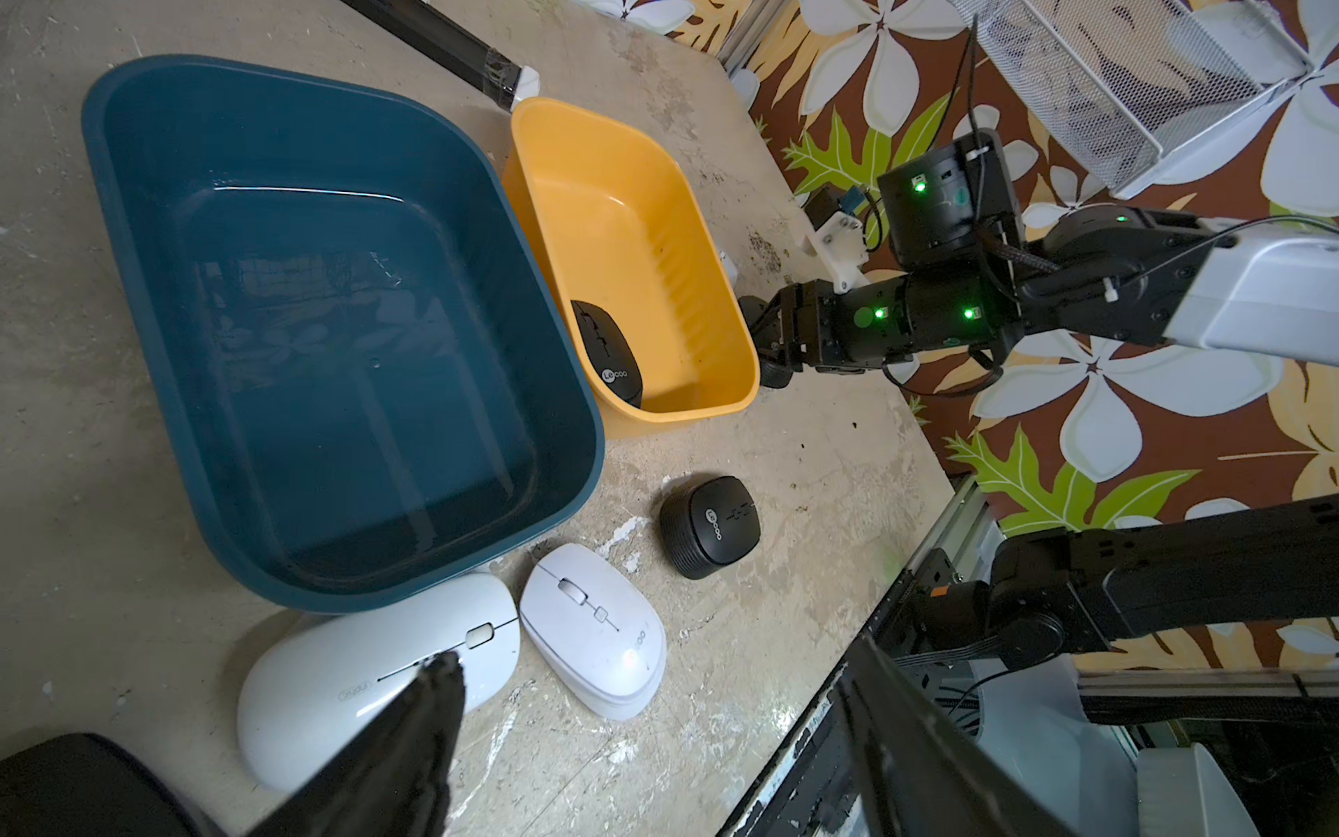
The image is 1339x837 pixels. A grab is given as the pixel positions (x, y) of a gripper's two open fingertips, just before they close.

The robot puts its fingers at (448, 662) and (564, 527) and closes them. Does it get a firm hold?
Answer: No

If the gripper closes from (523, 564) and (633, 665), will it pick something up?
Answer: No

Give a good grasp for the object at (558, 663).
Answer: [[546, 699], [627, 571]]

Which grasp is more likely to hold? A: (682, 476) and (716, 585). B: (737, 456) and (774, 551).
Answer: A

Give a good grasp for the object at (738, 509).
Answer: [[689, 474], [728, 580]]

